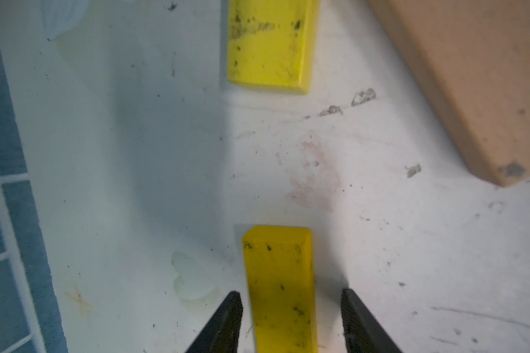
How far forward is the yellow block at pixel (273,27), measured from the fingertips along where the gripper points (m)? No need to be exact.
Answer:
0.02 metres
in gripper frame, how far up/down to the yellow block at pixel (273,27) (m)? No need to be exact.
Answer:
up 0.10 metres
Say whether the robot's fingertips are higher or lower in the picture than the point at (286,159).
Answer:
lower
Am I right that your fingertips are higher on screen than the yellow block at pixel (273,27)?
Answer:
no
